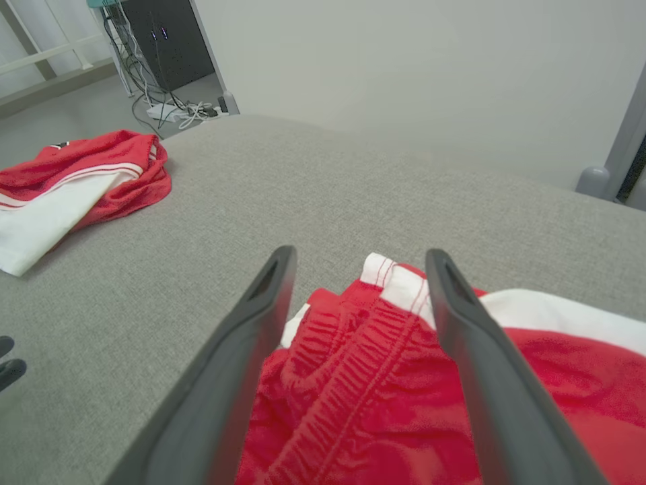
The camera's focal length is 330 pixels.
Input: Give me the depth of the spot at pixel (628, 131).
Output: 40.0 centimetres
Input: What is the depth value of the spot at pixel (575, 79)?
Output: 41.2 centimetres
Input: what is distance of the spot at pixel (505, 31) to the camera
Output: 44.0 centimetres
Input: Estimate the camera's range to the spot at pixel (280, 234).
Output: 28.0 centimetres
Input: the spot at pixel (157, 358) or the spot at pixel (174, 188) nearer to camera
Output: the spot at pixel (157, 358)
